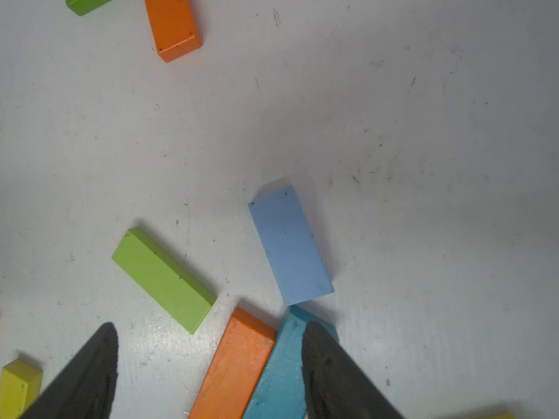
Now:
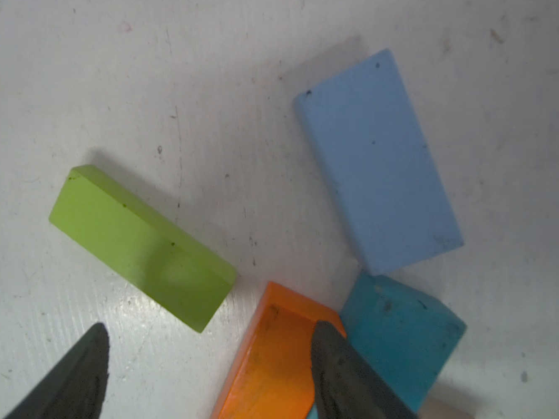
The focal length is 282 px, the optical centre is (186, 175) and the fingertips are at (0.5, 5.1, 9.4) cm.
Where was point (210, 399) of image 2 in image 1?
[197, 383]
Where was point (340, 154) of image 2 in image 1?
[268, 236]
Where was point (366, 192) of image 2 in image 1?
[281, 257]
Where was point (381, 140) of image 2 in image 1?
[288, 231]
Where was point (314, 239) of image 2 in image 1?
[261, 282]
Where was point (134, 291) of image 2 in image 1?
[156, 306]
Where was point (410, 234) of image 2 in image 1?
[304, 283]
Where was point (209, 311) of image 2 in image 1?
[198, 321]
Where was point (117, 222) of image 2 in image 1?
[150, 263]
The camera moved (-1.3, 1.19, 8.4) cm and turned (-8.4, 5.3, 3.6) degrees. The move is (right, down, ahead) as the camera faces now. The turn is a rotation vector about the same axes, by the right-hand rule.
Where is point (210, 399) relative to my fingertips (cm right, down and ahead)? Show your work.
Match in image 1: (197, 383)
Lens distortion: small
Without the rotation = (197, 383) rotated by (8.4, -5.3, -3.6) degrees = (182, 325)
Disparity in y = 325 - 399 = -74 px
Pixels from centre = 325 - 175 = 150 px
Depth = (focal length * move down - pixels from centre * move ahead) / disparity = (282 * 1.19 - 150 * 8.4) / (-74) = (335.58 - 1260) / (-74) = -924.42 / (-74) = 12.5 cm
Right of the camera: about 1.0 cm
Down from the camera: about 9.3 cm
From the fingertips = (right, down, depth) - fingertips = (1.0, 9.3, 12.5) - (0.5, 5.1, 9.4) = (0.5, 4.2, 3.1) cm
Would the fingertips close on that exact spot? no
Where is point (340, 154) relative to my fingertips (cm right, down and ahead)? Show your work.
Match in image 1: (268, 236)
Lens distortion: small
Without the rotation = (268, 236) rotated by (8.4, -5.3, -3.6) degrees = (241, 189)
Disparity in x = 241 - 340 = -99 px
Pixels from centre = 241 - 186 = 55 px
Depth = (focal length * move right - pixels from centre * move ahead) / disparity = (282 * (-1.3) - 55 * 8.4) / (-99) = (-366.6 - 462) / (-99) = -828.6 / (-99) = 8.4 cm
Right of the camera = (x - centre x) * depth / focal length = (340 - 186) * 8.4 / 282 = 4.6 cm
Down from the camera = (y - centre y) * depth / focal length = (154 - 175) * 8.4 / 282 = -0.6 cm
From the fingertips = (right, down, depth) - fingertips = (4.6, -0.6, 8.4) - (0.5, 5.1, 9.4) = (4.1, -5.7, -1.0) cm
Would the fingertips close on that exact spot? no
